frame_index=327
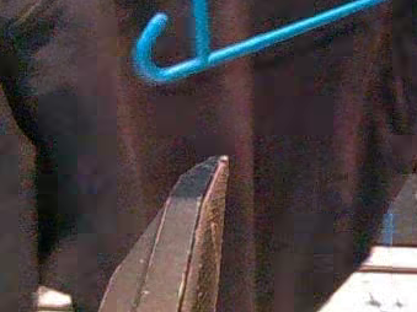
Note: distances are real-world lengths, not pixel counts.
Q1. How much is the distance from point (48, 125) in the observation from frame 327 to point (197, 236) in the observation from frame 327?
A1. 17.2 cm

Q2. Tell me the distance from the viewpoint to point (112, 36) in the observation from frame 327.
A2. 23.0 cm

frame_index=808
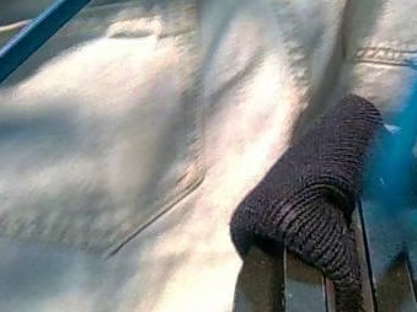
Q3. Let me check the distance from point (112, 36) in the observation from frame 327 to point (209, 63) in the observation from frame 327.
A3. 5.2 cm

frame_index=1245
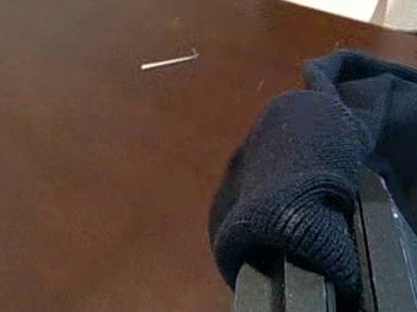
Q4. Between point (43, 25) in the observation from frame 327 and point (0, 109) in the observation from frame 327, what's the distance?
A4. 4.4 cm

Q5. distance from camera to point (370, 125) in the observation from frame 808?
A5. 9.6 cm

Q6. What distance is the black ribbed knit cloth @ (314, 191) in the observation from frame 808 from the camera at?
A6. 8.3 cm

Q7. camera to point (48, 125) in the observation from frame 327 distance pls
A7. 23.7 cm

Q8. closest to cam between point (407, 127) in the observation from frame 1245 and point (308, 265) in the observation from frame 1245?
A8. point (308, 265) in the observation from frame 1245

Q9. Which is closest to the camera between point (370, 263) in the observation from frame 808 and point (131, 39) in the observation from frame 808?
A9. point (370, 263) in the observation from frame 808

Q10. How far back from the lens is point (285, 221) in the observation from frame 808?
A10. 7.8 cm

